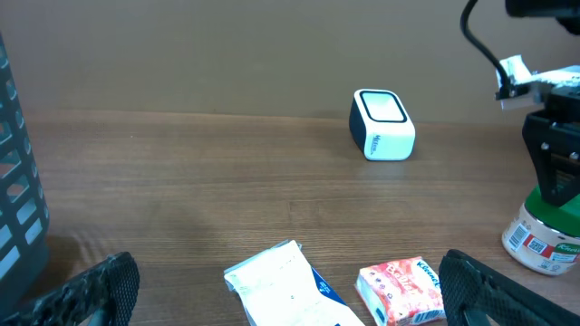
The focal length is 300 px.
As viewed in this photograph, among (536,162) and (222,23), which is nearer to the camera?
(536,162)

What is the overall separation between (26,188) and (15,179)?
16 mm

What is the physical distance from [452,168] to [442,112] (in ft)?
0.703

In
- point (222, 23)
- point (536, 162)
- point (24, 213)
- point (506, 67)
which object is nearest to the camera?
point (24, 213)

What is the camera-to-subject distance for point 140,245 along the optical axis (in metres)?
0.309

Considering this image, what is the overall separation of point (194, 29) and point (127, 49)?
127 millimetres

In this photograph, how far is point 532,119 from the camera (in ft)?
0.842

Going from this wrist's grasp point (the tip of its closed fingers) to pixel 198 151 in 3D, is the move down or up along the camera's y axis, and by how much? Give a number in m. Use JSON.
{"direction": "up", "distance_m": 0.053}

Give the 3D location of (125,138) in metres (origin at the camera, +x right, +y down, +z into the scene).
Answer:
(-0.279, -0.043, 0.494)

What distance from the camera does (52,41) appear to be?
0.505 metres

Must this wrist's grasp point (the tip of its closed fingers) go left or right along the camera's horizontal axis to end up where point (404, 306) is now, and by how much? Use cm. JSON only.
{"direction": "right", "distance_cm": 9.6}

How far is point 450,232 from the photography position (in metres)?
0.371

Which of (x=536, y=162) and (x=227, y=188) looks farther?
(x=227, y=188)

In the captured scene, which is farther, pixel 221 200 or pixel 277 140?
pixel 277 140

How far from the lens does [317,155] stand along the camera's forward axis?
0.505m

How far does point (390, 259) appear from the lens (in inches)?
12.75

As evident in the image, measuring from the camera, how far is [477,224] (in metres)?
0.388

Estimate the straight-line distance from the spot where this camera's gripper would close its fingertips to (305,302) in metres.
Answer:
0.171

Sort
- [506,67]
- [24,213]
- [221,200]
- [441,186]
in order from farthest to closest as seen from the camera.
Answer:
[441,186] → [221,200] → [506,67] → [24,213]

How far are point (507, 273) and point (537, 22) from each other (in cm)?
53.9

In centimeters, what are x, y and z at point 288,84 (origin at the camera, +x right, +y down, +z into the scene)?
(-0.4, -15.9, 59.3)

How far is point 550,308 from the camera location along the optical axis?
0.063 metres

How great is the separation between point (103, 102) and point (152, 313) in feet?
1.570

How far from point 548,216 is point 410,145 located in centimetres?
22.4

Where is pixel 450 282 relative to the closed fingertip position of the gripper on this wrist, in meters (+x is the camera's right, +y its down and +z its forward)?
(0.048, 0.002, -0.009)

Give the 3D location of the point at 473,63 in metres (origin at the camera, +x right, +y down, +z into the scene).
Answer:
(0.383, -0.210, 0.611)

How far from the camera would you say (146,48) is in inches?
20.78
